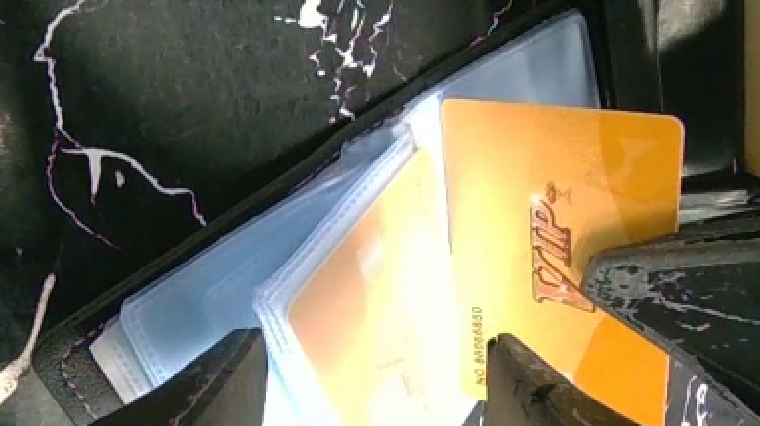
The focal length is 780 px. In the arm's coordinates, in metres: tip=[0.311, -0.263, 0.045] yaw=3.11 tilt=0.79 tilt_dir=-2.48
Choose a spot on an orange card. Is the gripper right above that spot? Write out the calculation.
Orange card: pixel (552, 183)
Spot straight below the gripper: (336, 324)
Gap right in the image ≈ 0.047 m
Gap up in the image ≈ 0.026 m
Image right, in the arm's axes = (cos(yaw), sin(yaw)) = (cos(3.11), sin(3.11)) = (-1.000, 0.032)
Image up, in the arm's axes = (-sin(yaw), cos(yaw)) = (-0.032, -1.000)
Move = gap right × image right + gap up × image up = 0.047 × (-1.000, 0.032) + 0.026 × (-0.032, -1.000) = (-0.048, -0.024) m
Goal = tip + move = (0.311, -0.263) + (-0.048, -0.024) = (0.263, -0.287) m
Distance to move = √((-0.048)² + (-0.024)²) = 0.054 m
Lined up (within 0.02 m)? 0.054 ≥ 0.02, so no
